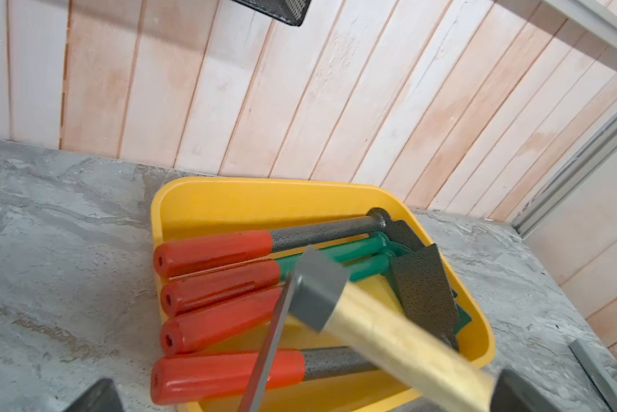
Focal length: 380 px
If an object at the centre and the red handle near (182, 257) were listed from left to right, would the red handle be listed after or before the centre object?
before

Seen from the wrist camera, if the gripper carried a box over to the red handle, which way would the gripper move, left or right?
left

